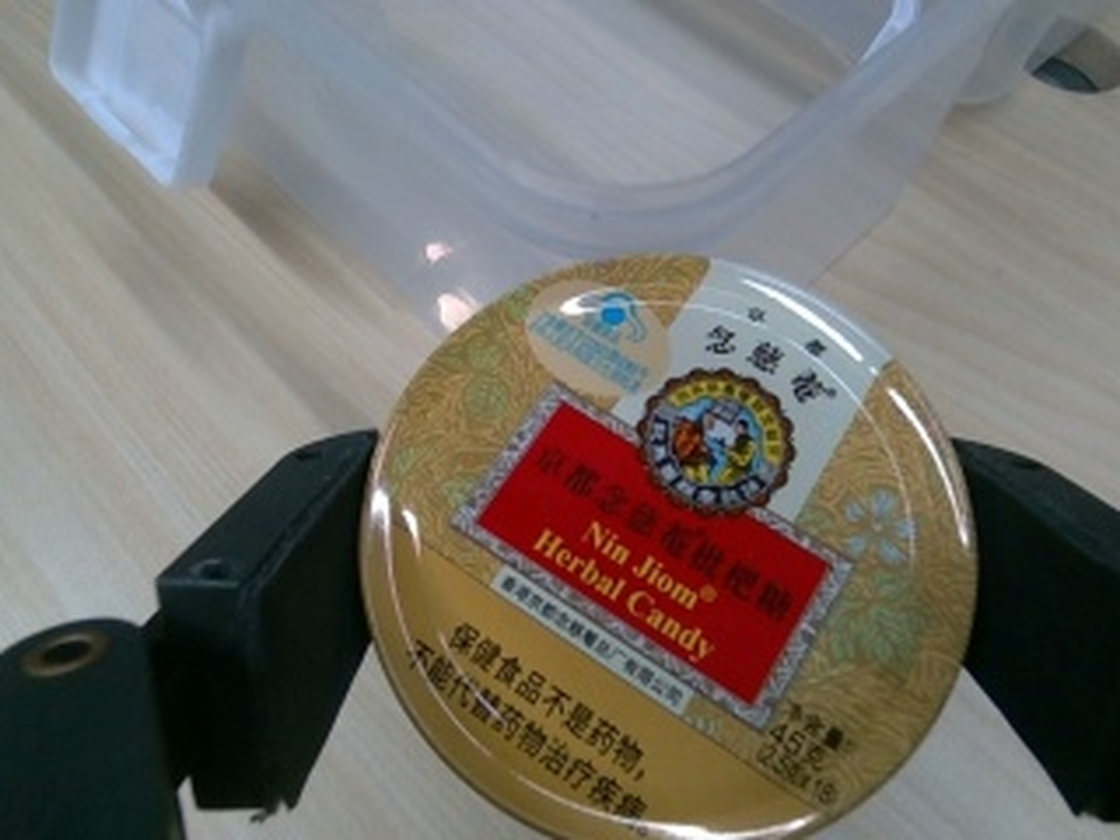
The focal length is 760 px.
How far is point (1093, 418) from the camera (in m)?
0.241
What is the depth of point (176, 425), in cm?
22.6
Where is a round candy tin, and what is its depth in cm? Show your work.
Position in the image: (666, 547)
Endpoints: (365, 546), (971, 546)
Apparent size = 971 - 365 = 606 px
Actual size ≈ 6.3 cm
Depth = focal length * actual size / apparent size = 760 * 6.3 / 606 = 7.9 cm
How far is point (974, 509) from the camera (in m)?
0.085
